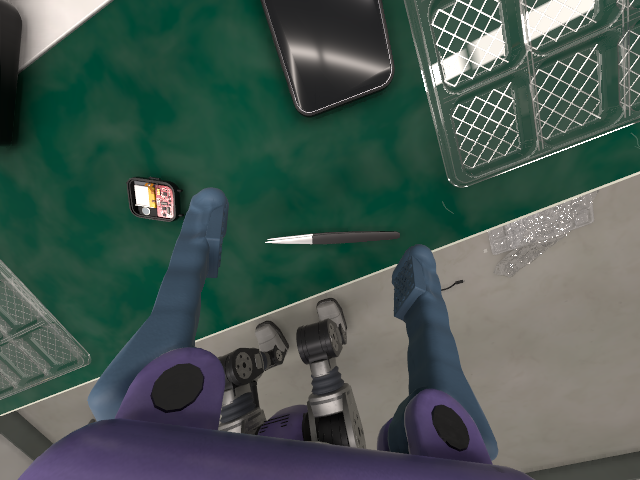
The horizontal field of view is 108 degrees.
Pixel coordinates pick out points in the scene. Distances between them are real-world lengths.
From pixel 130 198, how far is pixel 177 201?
4.2 cm

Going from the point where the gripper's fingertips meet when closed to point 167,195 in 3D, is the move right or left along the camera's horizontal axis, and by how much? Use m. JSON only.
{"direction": "left", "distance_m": 0.134}

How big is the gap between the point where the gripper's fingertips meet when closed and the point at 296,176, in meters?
0.087

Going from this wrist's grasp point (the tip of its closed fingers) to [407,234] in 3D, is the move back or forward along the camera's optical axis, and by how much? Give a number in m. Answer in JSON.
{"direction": "forward", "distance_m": 0.077}

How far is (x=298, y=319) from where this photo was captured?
1.146 m

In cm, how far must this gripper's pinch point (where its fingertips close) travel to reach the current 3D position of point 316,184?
8.2

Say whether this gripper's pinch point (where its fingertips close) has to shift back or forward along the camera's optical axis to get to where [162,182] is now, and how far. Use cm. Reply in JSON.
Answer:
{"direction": "forward", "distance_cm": 6.4}

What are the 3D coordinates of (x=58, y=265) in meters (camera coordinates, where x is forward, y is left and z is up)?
(0.244, 0.274, -0.027)

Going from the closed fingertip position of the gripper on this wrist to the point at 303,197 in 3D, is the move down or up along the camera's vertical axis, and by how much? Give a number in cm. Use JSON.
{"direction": "up", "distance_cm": 3.7}

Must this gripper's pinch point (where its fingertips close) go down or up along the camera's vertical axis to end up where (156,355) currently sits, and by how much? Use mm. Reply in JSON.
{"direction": "down", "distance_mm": 28}

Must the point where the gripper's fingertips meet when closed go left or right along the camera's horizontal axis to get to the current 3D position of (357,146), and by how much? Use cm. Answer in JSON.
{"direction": "right", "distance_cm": 3.2}

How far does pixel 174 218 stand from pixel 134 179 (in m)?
0.045

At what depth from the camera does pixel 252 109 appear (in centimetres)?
18.8

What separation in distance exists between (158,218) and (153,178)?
35 mm

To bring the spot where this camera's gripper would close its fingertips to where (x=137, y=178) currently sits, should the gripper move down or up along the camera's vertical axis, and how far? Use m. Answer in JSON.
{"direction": "up", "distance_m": 0.052}

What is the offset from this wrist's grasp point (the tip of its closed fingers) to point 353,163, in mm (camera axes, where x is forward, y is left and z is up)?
(60, -29, 63)

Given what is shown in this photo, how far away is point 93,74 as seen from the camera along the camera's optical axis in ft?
0.611

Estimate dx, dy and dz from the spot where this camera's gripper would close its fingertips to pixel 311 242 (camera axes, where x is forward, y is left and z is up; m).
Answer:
(0.076, 0.007, -0.003)

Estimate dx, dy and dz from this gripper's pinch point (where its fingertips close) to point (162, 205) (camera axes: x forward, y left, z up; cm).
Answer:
(7.4, 14.0, 3.0)

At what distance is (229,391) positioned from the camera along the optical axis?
2.561 feet
